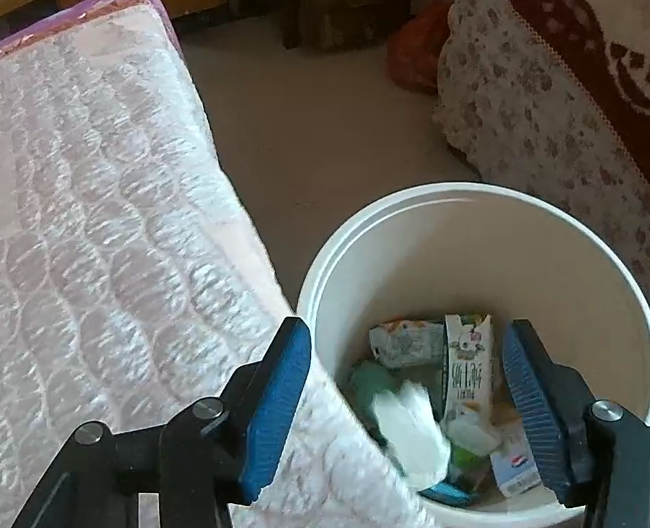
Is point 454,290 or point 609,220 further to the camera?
point 609,220

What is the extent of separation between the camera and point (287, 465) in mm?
137

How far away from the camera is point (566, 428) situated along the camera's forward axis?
0.230 feet

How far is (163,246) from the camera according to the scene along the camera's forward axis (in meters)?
0.195

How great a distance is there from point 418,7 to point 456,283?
120.1 cm

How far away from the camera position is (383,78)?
3.613ft

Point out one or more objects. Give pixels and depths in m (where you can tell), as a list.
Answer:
- white trash bin (480, 198): 0.328 m
- crumpled white tissue (412, 431): 0.369 m
- pink quilted mattress (32, 259)
- red patterned blanket (617, 108): 0.416 m

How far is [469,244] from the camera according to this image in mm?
366

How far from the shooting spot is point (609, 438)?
6.3 cm

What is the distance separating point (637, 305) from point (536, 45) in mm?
444

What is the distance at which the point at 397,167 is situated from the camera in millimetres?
884

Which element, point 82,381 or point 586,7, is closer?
point 82,381

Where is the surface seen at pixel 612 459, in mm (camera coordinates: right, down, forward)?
(49, 37, 57)

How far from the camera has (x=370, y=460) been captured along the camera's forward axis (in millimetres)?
139

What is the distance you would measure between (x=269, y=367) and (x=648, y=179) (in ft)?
1.702

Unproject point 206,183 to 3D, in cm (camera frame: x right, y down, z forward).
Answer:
(-6.6, -4.2, 22.2)

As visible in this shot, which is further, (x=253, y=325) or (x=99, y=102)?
(x=99, y=102)

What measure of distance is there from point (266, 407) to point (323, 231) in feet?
2.319
